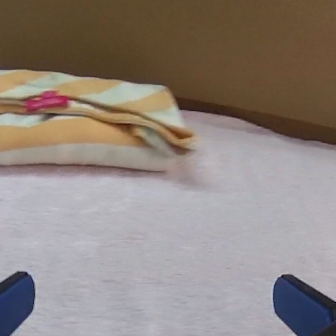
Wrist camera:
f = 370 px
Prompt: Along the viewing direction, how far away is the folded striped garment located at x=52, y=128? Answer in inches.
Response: 11.1 in

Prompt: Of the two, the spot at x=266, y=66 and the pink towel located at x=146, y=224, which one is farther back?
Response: the spot at x=266, y=66

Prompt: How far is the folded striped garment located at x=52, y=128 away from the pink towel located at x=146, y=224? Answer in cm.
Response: 10.7 cm

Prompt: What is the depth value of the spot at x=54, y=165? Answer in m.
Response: 0.299 m

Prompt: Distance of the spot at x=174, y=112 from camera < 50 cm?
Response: yes

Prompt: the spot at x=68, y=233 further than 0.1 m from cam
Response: yes

